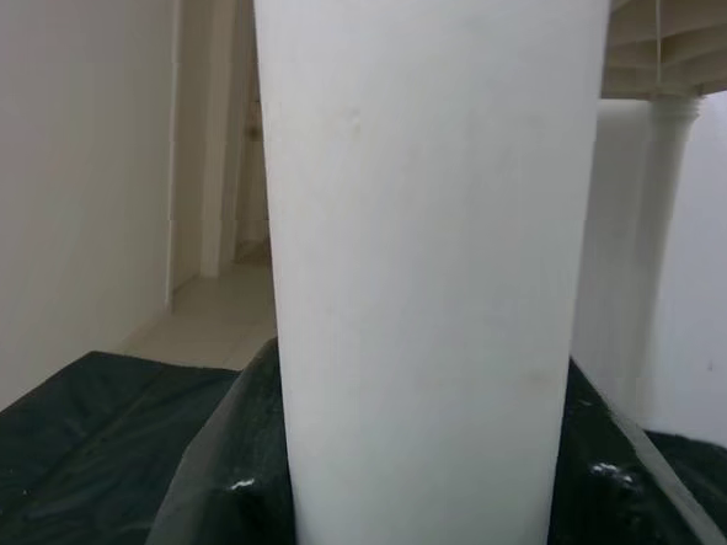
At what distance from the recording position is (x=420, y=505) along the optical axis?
0.057 m

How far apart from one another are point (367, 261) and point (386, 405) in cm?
1.6

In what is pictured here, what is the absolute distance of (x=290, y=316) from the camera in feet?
0.197

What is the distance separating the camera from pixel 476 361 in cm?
5.4

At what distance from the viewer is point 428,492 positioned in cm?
5.6

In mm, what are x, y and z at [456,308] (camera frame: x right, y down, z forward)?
(10, 4, 54)

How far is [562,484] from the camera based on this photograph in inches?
2.38

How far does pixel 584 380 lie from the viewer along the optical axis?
0.235ft

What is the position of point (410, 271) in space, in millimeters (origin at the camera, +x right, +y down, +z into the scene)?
(5, 0, 54)

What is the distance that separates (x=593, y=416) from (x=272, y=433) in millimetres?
42

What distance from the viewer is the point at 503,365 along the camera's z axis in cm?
5.5

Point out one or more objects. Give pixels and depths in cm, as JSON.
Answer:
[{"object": "leg", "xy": [429, 268], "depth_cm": 5.4}]

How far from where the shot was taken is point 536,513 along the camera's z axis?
61 millimetres

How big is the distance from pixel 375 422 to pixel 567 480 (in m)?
0.025
